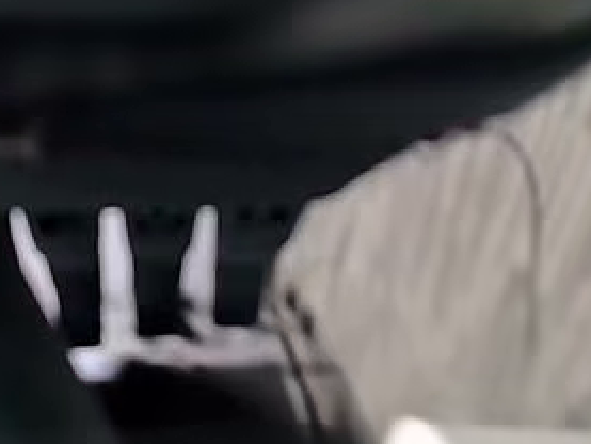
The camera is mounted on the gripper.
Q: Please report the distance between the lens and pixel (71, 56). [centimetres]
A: It's 7 centimetres away.
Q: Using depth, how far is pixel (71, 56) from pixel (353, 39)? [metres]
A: roughly 0.03 metres
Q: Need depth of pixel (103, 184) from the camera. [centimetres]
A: About 9 centimetres.
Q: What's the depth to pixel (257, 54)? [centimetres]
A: Close to 7 centimetres.
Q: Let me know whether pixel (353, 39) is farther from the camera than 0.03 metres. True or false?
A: True.
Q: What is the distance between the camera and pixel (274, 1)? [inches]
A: Pixel (274, 1) sits about 3 inches away.
